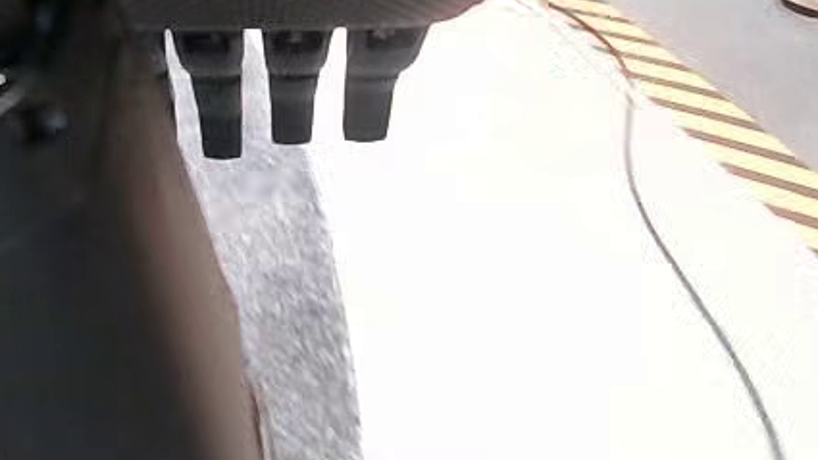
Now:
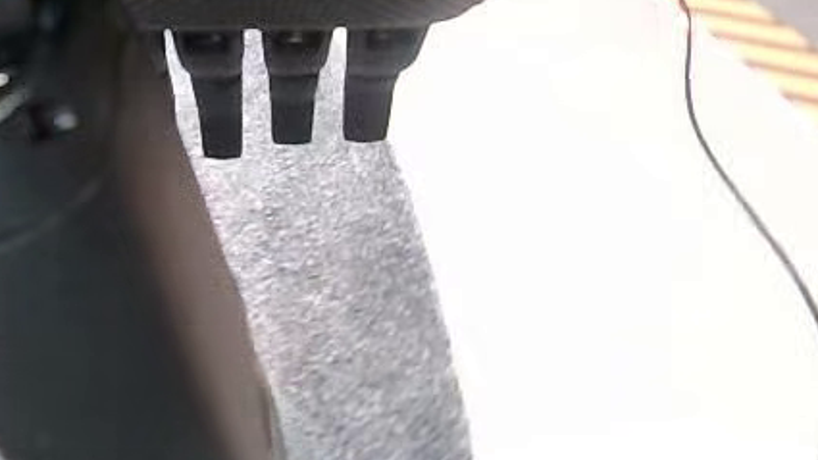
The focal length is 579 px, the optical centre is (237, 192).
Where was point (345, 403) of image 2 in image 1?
out of view
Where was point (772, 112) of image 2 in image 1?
[712, 183]
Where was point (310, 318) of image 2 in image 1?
hidden
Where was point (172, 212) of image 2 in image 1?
on the gripper
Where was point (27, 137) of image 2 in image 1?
on the gripper
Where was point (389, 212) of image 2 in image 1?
[303, 268]
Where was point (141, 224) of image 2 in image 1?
on the gripper
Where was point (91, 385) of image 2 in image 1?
on the gripper
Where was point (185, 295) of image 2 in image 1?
on the gripper
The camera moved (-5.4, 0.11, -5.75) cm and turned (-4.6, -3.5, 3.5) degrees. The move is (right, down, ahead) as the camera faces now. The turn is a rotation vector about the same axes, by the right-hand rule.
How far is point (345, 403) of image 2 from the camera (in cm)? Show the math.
Match in image 1: out of view, so can't triangulate
Estimated depth ≈ 42.6 cm
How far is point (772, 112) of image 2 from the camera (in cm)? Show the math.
Match in image 1: (712, 183)
Lens distortion: small
With the camera's turn undone = (712, 183) rotated by (4.6, 3.5, -3.5) degrees = (775, 103)
Parallax in y = 103 - 112 = -9 px, too small to triangulate
Estimated depth ≈ 51.6 cm
